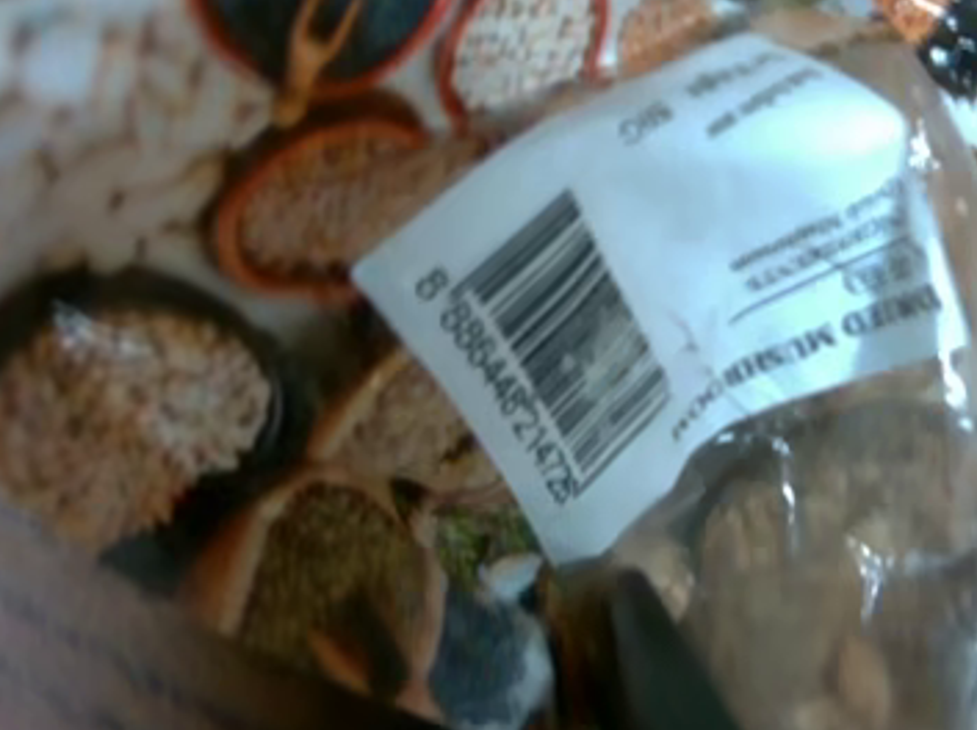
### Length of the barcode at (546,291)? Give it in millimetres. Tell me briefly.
The estimated length of the barcode at (546,291) is 25 millimetres.

